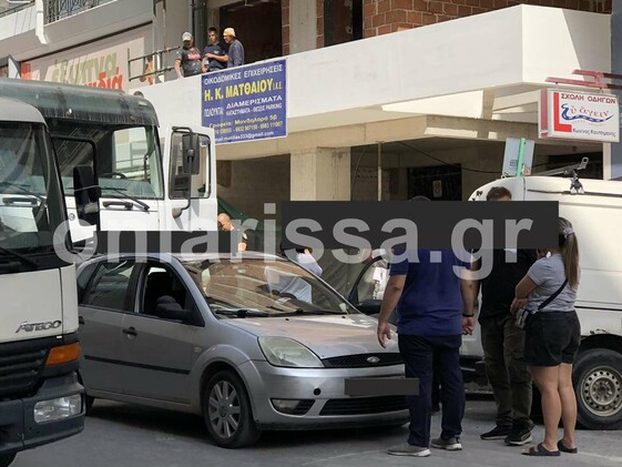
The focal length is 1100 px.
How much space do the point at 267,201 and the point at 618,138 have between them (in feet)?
37.2

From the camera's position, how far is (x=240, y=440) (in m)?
8.36

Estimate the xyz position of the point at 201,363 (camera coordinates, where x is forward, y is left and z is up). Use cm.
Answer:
(870, 87, -103)

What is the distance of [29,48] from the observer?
3014 centimetres

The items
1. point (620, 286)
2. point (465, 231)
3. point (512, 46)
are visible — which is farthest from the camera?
point (512, 46)

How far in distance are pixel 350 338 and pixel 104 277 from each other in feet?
8.67

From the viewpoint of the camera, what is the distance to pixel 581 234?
9.67 meters

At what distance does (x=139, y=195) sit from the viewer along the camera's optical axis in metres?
13.4

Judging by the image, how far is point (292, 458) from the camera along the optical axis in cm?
810

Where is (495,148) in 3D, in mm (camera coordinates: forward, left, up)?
(21864, -3654, 1695)

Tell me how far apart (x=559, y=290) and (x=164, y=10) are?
18.0 m

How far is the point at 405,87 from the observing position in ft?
53.2

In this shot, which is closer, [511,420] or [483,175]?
[511,420]

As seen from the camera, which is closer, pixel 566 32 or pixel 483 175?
pixel 566 32

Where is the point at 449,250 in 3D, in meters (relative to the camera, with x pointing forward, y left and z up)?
(8.26, -1.04, -0.12)

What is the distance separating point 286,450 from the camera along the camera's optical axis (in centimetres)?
839

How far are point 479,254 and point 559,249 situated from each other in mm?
885

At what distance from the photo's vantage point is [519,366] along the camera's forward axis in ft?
28.9

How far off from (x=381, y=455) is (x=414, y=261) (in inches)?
58.0

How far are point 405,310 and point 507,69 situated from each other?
7299 mm

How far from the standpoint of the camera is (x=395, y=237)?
8.01 meters

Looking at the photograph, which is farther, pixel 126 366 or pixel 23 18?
pixel 23 18

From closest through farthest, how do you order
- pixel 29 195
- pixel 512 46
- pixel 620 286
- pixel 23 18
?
pixel 29 195 < pixel 620 286 < pixel 512 46 < pixel 23 18
